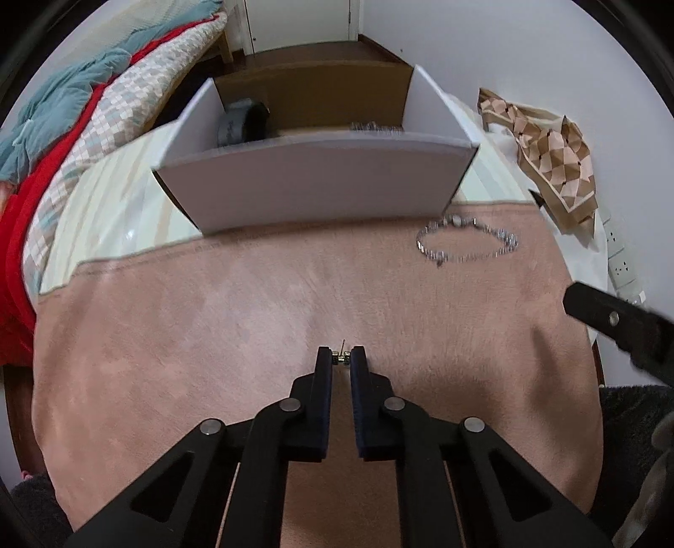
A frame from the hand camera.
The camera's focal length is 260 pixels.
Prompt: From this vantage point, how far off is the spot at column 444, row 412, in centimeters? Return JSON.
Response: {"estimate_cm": 12.7}

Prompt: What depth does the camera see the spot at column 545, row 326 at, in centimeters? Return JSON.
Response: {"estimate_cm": 14.4}

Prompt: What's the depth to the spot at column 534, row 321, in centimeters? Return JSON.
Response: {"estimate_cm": 14.6}

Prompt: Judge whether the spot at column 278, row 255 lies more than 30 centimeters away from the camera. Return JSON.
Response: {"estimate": false}

